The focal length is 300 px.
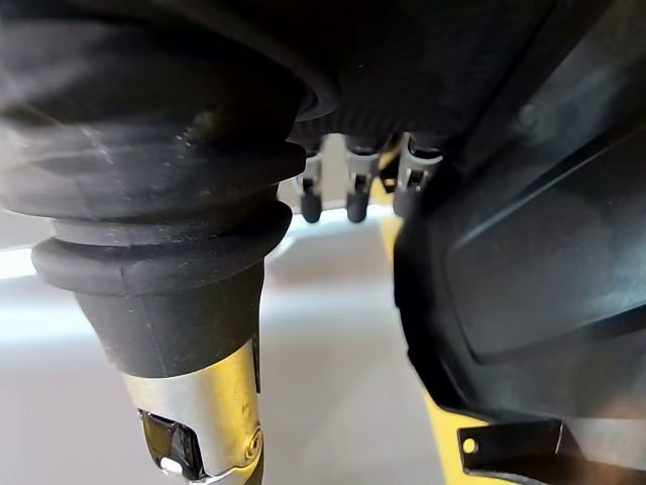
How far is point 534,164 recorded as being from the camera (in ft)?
0.319

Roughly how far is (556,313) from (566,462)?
0.177 ft

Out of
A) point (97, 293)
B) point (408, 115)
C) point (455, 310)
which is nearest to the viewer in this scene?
point (97, 293)

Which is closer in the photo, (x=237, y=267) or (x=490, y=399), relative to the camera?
(x=237, y=267)

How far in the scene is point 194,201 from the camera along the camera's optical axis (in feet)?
0.178

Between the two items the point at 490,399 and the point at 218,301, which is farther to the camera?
the point at 490,399

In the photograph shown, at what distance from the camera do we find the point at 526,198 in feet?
0.340

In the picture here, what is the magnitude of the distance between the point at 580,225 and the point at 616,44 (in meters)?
0.047

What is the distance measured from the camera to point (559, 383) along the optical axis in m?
0.101

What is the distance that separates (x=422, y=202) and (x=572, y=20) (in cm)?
8.3

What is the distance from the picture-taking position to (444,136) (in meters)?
0.110

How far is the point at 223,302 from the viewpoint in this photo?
7.4cm

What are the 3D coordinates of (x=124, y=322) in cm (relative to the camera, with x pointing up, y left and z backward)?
(-1.5, 4.2, -6.8)

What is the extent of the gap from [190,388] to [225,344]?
0.054 ft

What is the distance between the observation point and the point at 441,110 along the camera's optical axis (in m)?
0.091

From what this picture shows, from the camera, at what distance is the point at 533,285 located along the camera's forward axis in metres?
0.108

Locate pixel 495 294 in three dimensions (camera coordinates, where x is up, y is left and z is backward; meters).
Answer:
(-0.016, -0.073, -0.123)

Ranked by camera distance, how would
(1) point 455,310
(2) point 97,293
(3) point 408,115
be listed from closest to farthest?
1. (2) point 97,293
2. (3) point 408,115
3. (1) point 455,310

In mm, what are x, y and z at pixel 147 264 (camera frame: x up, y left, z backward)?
(-2, 32, -58)

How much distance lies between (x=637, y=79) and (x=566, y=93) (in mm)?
15

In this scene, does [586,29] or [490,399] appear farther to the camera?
[490,399]

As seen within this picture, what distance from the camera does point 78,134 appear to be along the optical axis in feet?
0.151

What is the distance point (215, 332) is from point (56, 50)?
0.060 metres
